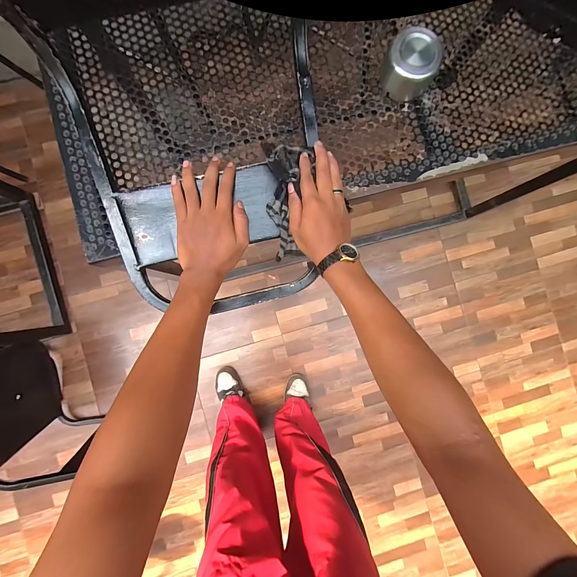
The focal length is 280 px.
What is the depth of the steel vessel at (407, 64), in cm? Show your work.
Edges: (427, 28), (396, 101)
Real span ≈ 12.4 cm
Span in the image = √((427 − 396)² + (101 − 28)²) = 79 px
Depth = focal length × real span / span in the image = 280 × 12.4 / 79 = 43.9 cm
